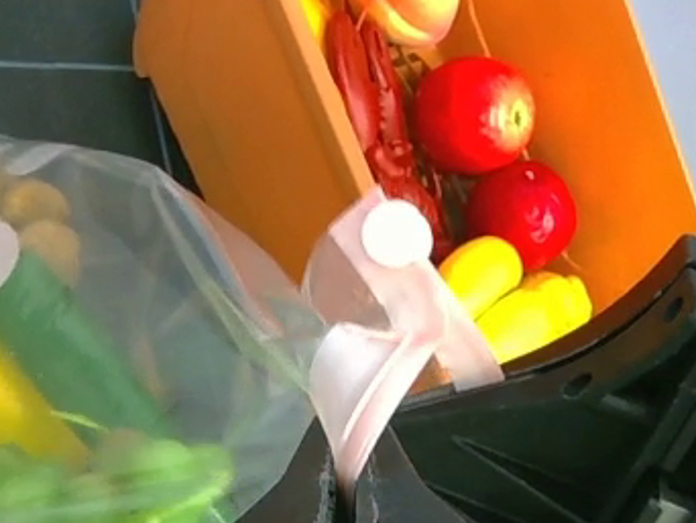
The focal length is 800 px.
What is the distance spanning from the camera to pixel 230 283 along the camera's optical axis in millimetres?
283

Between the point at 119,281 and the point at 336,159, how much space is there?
0.108 metres

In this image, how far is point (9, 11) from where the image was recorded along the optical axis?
43.7 cm

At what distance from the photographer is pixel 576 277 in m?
0.570

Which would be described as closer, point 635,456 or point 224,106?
point 635,456

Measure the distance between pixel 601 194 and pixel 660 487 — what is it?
0.389 metres

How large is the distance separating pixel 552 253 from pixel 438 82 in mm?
138

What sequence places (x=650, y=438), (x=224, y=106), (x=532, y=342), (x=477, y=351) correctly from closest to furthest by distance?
(x=650, y=438) → (x=477, y=351) → (x=224, y=106) → (x=532, y=342)

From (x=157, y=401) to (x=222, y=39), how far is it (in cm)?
19.0

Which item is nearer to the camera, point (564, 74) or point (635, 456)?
point (635, 456)

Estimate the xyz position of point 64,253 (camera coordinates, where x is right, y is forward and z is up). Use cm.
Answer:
(-10.3, 29.3, 0.3)

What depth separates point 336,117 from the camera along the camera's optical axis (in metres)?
0.340

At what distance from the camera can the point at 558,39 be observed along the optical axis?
548mm

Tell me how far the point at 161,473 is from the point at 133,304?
0.202ft

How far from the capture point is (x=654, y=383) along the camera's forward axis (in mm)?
203

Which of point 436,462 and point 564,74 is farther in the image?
point 564,74

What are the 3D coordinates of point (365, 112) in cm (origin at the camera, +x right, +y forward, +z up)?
(1.0, 47.4, 8.6)

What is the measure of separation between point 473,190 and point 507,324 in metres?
0.150

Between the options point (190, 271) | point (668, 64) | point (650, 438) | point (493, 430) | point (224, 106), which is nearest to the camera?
point (650, 438)

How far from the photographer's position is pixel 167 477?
25.5 centimetres

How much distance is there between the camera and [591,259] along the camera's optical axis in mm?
584

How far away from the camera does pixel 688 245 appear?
0.218 m

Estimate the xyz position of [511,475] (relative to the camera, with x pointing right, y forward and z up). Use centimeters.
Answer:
(4.7, 22.4, -6.1)
